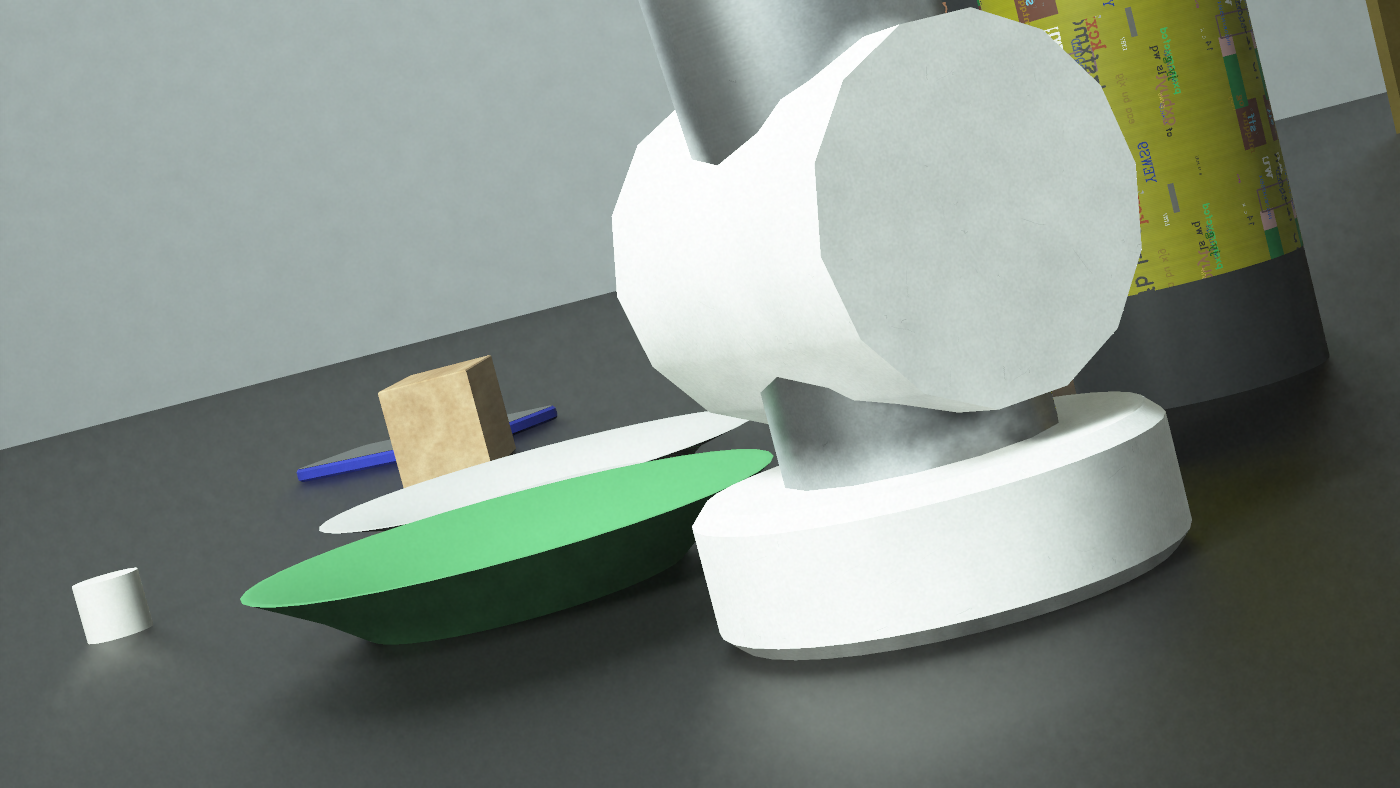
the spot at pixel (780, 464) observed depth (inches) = 22
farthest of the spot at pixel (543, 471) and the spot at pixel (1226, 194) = spot at pixel (543, 471)
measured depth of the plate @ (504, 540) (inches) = 31
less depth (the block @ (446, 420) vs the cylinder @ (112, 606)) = cylinder
